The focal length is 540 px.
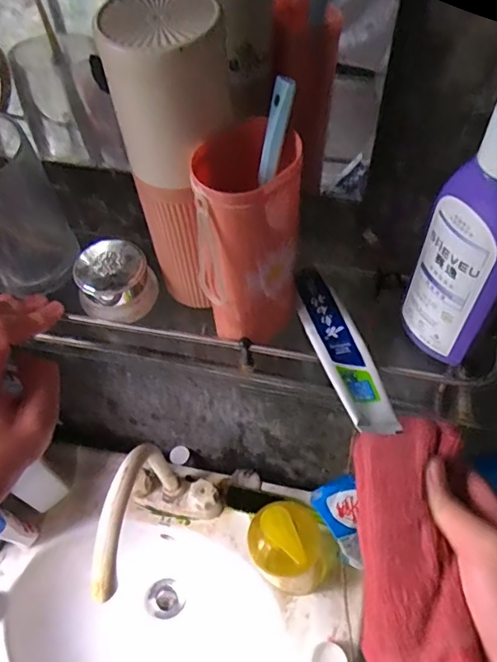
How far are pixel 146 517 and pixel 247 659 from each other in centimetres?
24.3

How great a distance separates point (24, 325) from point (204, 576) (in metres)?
0.559

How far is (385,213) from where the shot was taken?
40.5cm

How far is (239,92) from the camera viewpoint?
1.236ft

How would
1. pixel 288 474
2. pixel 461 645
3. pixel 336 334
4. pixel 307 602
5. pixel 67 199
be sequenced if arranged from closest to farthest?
pixel 461 645, pixel 336 334, pixel 67 199, pixel 307 602, pixel 288 474

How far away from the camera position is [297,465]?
0.785 metres

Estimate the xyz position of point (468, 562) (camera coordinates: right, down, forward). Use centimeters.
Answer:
(13.4, 14.1, 32.1)

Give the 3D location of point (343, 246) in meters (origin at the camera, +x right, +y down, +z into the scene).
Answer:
(0.077, -0.068, 0.442)

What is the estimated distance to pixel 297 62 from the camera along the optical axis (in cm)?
39.0

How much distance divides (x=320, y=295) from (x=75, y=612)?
668mm

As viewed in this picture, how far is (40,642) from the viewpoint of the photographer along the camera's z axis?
75.6cm

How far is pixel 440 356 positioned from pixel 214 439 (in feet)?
1.559

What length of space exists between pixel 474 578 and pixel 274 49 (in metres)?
0.365

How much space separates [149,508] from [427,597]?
530mm

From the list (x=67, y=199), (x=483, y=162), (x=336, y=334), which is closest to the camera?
(x=483, y=162)

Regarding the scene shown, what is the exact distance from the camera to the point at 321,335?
0.371 meters

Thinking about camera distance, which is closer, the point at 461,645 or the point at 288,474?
the point at 461,645

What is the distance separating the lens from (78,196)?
1.571 ft

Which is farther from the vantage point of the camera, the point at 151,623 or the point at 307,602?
the point at 151,623

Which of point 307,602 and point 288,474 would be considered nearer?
point 307,602

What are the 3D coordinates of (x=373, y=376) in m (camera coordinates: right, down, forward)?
(0.082, 0.030, 0.349)

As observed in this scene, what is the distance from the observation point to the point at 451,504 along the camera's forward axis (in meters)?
0.344

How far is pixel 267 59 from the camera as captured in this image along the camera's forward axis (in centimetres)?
37.7
